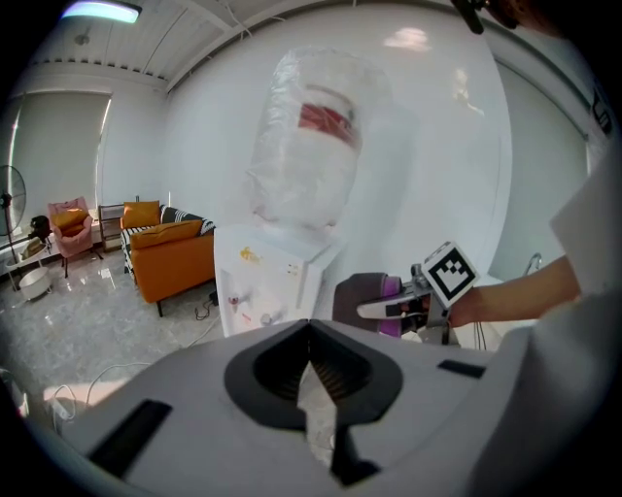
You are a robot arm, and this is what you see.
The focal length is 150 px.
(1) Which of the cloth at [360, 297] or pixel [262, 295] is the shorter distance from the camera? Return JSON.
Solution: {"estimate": "cloth at [360, 297]"}
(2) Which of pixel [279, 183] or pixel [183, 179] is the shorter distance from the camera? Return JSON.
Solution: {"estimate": "pixel [279, 183]"}
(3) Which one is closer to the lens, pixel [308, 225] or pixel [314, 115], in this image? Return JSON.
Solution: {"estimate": "pixel [314, 115]"}
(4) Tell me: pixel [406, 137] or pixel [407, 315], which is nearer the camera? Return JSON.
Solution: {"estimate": "pixel [407, 315]"}
